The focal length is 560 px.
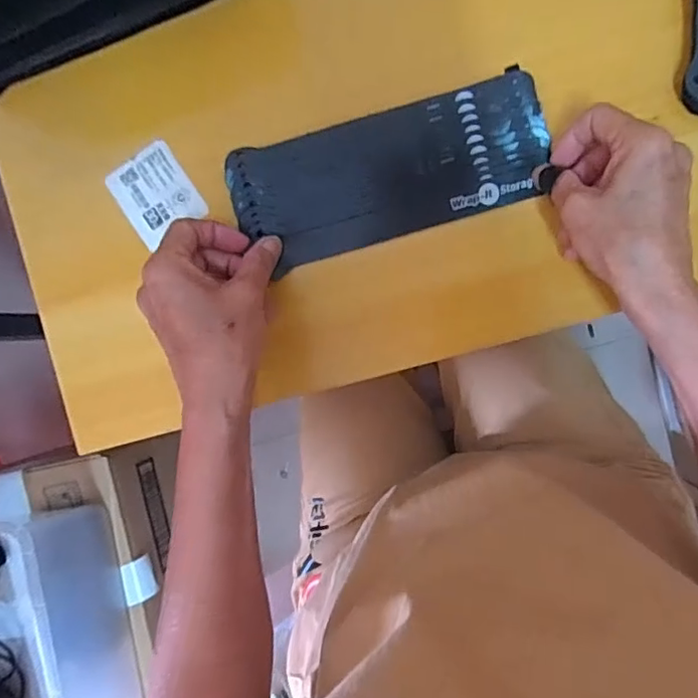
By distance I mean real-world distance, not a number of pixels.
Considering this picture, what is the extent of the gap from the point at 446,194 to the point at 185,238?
161mm

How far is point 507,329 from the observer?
0.365 meters

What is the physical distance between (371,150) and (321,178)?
3.7 cm

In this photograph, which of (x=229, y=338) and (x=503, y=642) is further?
(x=229, y=338)

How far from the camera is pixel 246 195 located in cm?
36.9

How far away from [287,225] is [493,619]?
0.257 meters

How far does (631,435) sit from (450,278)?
8.45 inches

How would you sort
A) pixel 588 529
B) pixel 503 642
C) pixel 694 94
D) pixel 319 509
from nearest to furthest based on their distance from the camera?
pixel 503 642, pixel 588 529, pixel 694 94, pixel 319 509

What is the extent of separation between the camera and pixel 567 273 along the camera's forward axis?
1.144ft

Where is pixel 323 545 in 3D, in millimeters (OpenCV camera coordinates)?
(-19, 163, 473)

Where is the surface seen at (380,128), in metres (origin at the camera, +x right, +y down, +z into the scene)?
(0.021, -0.140, 0.357)

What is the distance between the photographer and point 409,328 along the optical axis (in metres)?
0.370

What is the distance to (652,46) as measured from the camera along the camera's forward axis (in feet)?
1.089

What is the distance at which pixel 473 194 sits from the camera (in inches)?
13.61

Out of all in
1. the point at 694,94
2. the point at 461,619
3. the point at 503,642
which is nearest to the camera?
the point at 503,642

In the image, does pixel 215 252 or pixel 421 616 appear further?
pixel 215 252

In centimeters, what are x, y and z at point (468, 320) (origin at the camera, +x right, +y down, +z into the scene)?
(8.0, -1.9, 36.7)

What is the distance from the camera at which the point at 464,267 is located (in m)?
0.362

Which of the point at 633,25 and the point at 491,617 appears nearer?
the point at 491,617

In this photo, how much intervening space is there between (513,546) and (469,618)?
0.185 feet

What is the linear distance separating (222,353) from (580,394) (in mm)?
280

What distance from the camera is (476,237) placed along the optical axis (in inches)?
14.06

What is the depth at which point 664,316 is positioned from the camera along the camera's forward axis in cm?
26.4
